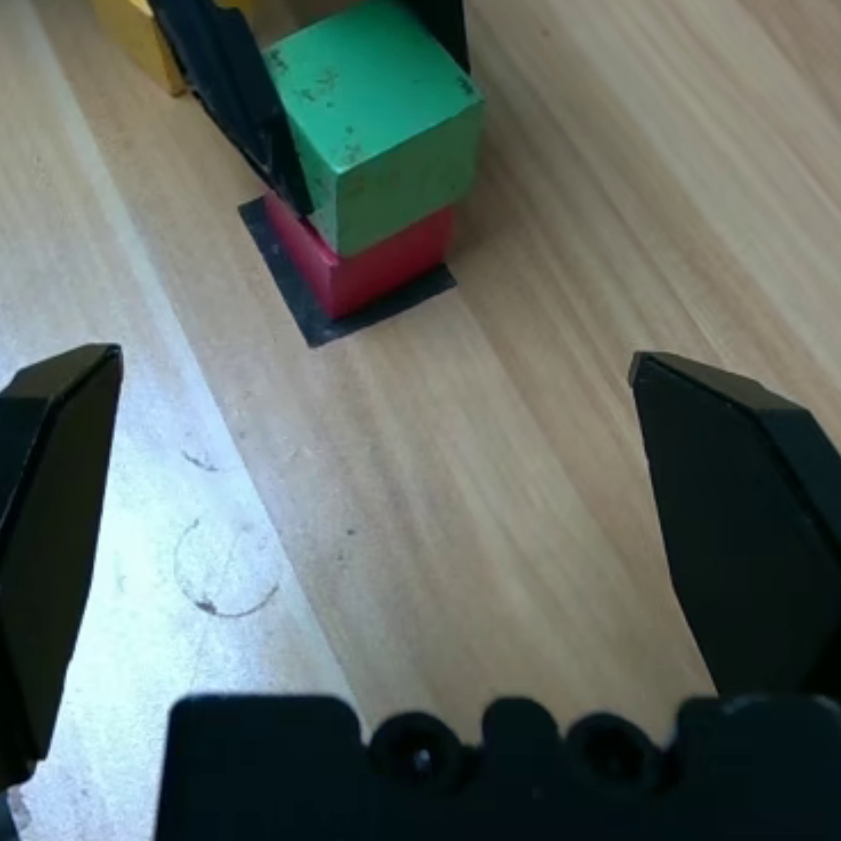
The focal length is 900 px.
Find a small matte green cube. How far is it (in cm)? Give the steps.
Location: (401, 172)
Edges: (327, 18), (425, 215)
Size in the image = √((425 - 327)² + (215 - 18)²) = 220 px
Physical size ≈ 5.3 cm
Depth = focal length × physical size / size in the image = 900 × 5.3 / 220 = 21.7 cm
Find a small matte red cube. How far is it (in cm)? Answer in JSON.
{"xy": [373, 268], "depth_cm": 24.8}
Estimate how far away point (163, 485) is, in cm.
25.3
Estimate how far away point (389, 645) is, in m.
0.235
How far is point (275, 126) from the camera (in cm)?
20.6
